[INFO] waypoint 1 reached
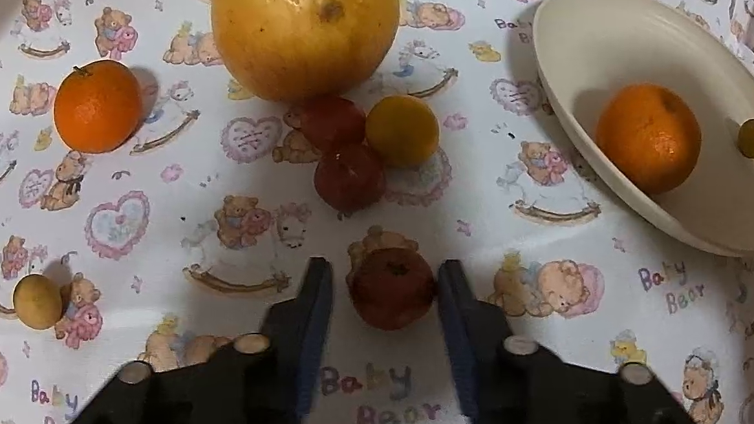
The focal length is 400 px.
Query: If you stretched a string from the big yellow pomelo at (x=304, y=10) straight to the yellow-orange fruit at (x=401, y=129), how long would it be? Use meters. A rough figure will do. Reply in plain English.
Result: Straight line: 0.06m.
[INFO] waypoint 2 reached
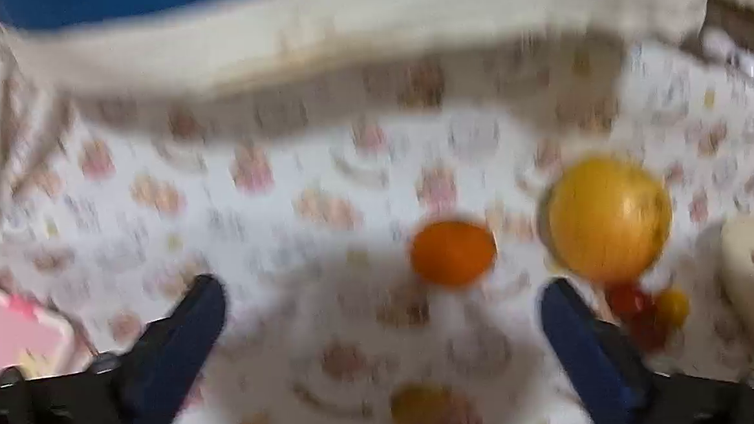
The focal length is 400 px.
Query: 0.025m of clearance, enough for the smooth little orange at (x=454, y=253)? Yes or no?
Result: No
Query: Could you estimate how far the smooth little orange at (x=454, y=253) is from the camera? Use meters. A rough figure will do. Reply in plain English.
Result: I'd say 0.21m.
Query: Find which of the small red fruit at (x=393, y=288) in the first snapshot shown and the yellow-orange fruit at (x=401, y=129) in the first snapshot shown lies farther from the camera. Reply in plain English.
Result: Probably the yellow-orange fruit.
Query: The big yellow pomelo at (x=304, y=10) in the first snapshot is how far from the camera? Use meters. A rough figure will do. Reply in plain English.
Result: The big yellow pomelo at (x=304, y=10) in the first snapshot sits about 0.14m away.
